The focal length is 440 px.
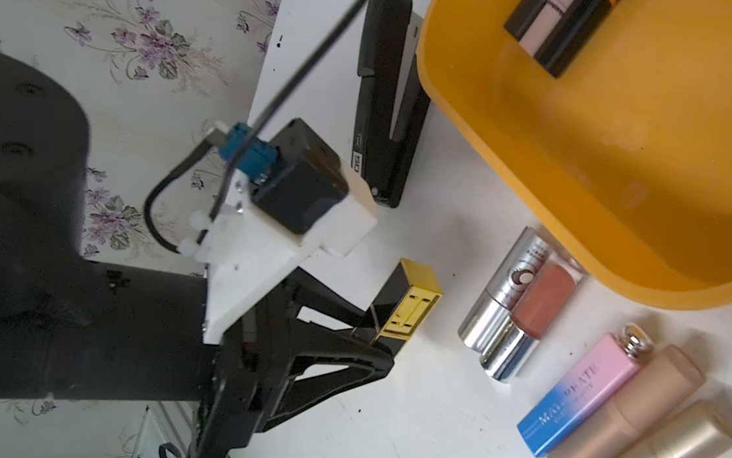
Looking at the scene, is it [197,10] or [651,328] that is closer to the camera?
[651,328]

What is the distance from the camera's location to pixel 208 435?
222mm

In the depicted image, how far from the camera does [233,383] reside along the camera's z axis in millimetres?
203

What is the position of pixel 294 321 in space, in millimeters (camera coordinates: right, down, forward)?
(-32, 43, 221)

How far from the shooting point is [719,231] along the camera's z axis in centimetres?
17.5

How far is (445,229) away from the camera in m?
0.320

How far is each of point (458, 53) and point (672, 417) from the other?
0.234m

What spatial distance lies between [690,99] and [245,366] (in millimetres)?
245

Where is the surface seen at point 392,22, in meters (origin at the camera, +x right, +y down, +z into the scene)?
(0.025, -0.143, 0.350)

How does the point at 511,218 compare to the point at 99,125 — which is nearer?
the point at 511,218

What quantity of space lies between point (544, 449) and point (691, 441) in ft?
0.234

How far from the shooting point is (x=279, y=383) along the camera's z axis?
0.699ft

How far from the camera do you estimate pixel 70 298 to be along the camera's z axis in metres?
0.192

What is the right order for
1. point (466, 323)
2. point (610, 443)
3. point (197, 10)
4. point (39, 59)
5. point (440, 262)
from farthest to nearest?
point (197, 10) > point (39, 59) > point (440, 262) > point (466, 323) > point (610, 443)

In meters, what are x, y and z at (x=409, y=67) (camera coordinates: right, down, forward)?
(0.039, -0.119, 0.367)

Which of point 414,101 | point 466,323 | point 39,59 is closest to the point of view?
point 466,323

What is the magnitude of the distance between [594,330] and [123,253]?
664mm

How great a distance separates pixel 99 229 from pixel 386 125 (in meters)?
0.496

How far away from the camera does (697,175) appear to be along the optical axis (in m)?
0.189

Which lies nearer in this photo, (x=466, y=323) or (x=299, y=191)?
(x=299, y=191)

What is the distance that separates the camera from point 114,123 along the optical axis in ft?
2.221

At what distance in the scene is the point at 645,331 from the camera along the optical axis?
0.191m

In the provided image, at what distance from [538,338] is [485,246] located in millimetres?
77
